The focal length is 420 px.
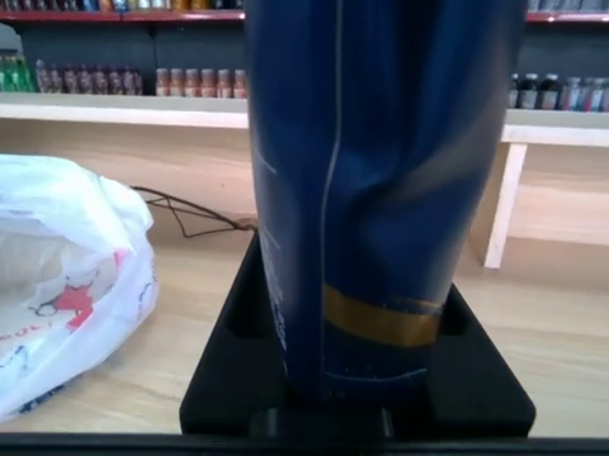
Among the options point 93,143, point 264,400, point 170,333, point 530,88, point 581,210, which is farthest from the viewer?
point 530,88

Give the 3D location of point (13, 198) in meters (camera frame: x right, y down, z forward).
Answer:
(-0.296, -0.030, 0.420)

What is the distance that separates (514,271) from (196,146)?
18.87 inches

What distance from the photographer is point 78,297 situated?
1.462 ft

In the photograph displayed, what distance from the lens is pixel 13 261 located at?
446mm

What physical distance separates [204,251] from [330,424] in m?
0.506

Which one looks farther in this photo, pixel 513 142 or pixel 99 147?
pixel 99 147

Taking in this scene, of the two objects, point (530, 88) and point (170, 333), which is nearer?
point (170, 333)

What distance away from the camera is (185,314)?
1.408 feet

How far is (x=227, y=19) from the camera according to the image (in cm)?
174.9

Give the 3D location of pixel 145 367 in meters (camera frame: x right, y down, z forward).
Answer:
(-0.139, 0.122, 0.361)

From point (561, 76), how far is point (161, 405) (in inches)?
78.96

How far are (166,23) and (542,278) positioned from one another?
189.5 cm

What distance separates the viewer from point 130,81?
6.103 feet

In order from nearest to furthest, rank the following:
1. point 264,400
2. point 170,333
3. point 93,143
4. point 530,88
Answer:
1. point 264,400
2. point 170,333
3. point 93,143
4. point 530,88

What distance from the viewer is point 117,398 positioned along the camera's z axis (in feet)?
1.086

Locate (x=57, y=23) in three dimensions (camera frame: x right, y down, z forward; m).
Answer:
(-1.127, -0.937, 1.884)

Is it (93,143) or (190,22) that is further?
(190,22)

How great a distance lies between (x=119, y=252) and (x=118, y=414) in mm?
169

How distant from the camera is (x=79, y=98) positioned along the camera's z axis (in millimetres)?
630

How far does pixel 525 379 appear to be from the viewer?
35.7 centimetres

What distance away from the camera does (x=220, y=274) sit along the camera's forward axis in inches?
19.76

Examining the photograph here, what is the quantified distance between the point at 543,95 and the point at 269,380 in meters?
1.938
